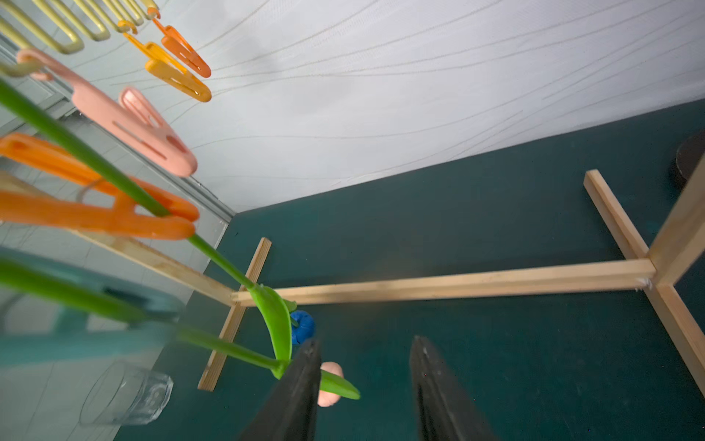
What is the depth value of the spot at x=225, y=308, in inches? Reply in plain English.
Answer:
From the viewpoint of this photo, the spot at x=225, y=308 is 20.6 in away.
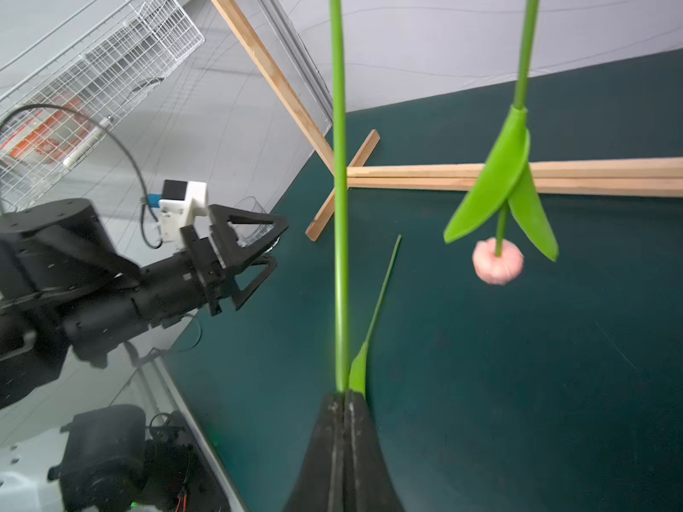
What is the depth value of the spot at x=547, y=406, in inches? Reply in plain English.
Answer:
From the viewpoint of this photo, the spot at x=547, y=406 is 10.0 in away.
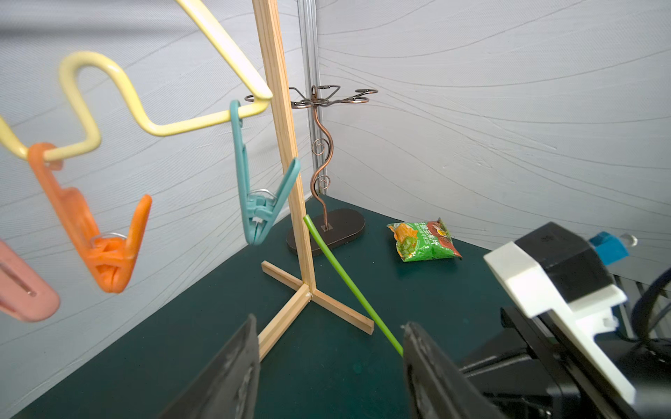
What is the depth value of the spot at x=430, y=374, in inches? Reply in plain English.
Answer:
From the viewpoint of this photo, the spot at x=430, y=374 is 2.9 in away.
